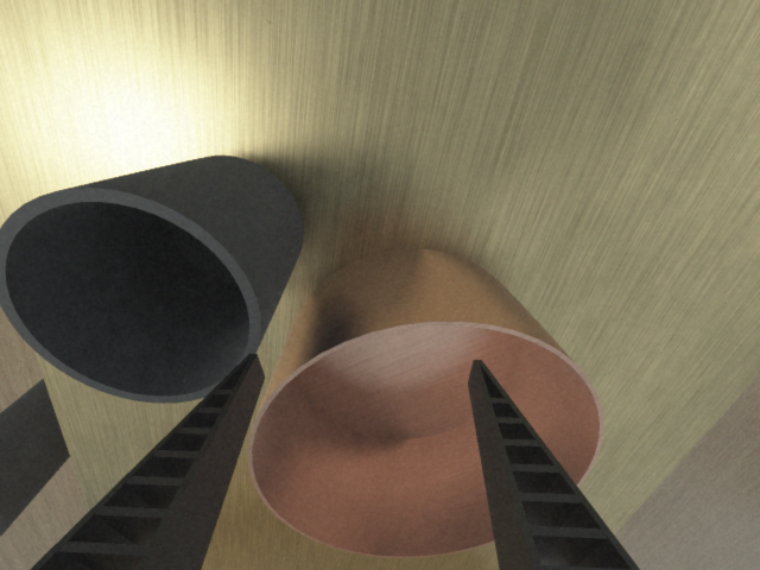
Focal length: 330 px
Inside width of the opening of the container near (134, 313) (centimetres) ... 8.4
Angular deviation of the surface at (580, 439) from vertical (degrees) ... 1
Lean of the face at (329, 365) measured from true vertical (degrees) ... 90
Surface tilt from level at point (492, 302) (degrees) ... 89
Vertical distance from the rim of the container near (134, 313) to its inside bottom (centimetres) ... 10.6
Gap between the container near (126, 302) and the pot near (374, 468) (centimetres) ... 1.9
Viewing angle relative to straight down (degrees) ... 27
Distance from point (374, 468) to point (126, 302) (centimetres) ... 22.9
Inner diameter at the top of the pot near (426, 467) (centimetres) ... 19.6
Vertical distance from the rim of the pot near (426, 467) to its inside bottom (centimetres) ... 9.4
